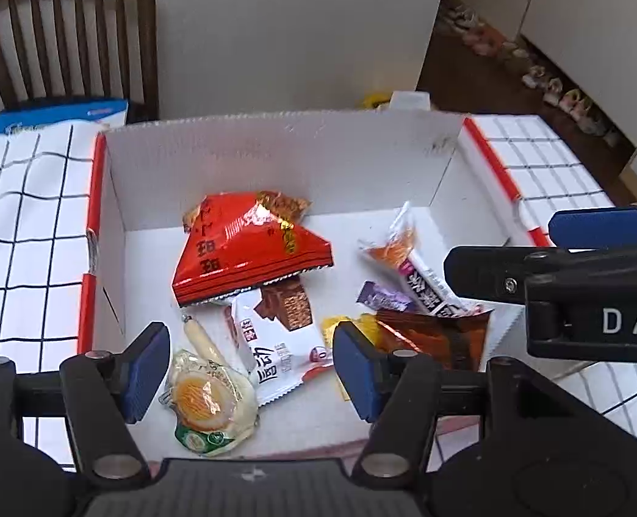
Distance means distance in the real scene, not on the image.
how far the point at (304, 233) from the point at (177, 86) Answer: about 36.8 inches
how far the point at (524, 191) from the point at (279, 125) Answer: about 11.4 inches
how far the point at (315, 14) from the point at (476, 200) Answer: about 34.9 inches
For this image, determine the depth of the point at (524, 191). Answer: about 17.7 inches
